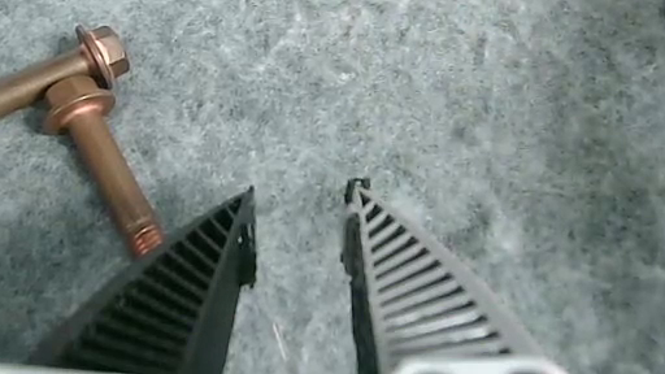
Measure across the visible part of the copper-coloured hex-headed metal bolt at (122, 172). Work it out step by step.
Actual span ≈ 4.9 cm
Edge pixels: (58, 83), (161, 227)
Span in pixels = √((161 − 58)² + (227 − 83)²) = 177 px
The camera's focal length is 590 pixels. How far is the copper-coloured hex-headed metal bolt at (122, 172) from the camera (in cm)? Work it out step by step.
Depth = focal length × actual span ÷ span in pixels = 590 × 4.9 ÷ 177 = 16.3 cm
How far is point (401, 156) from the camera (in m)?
0.189
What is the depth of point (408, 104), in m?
0.199
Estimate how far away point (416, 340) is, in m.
0.080
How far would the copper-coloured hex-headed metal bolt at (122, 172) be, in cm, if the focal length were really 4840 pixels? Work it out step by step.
Depth = focal length × actual span ÷ span in pixels = 4840 × 4.9 ÷ 177 = 134.0 cm
